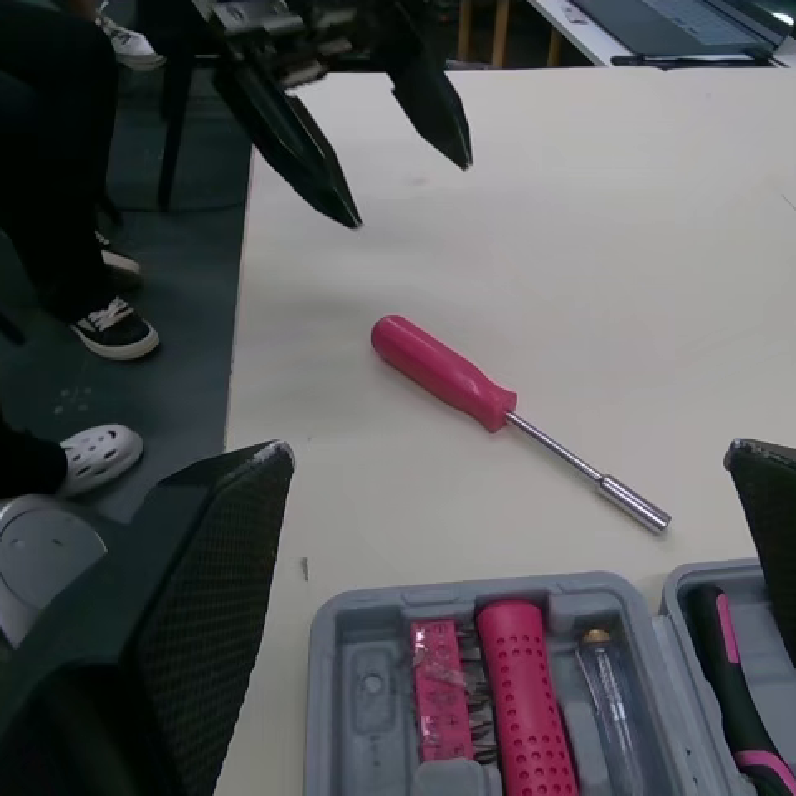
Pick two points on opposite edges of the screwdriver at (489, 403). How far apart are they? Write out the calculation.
Real size ≈ 17.1 cm
Endpoints: (375, 327), (669, 523)
Size in pixels = √((669 - 375)² + (523 - 327)²) = 353 px
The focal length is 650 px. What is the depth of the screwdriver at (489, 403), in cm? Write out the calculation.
Distance from the camera = focal length × real size / size in pixels = 650 × 17.1 / 353 = 31.5 cm
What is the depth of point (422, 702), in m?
0.212
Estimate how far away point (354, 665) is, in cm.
22.9
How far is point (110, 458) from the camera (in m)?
1.054
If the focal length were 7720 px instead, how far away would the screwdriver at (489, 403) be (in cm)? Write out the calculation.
Distance from the camera = focal length × real size / size in pixels = 7720 × 17.1 / 353 = 374.0 cm
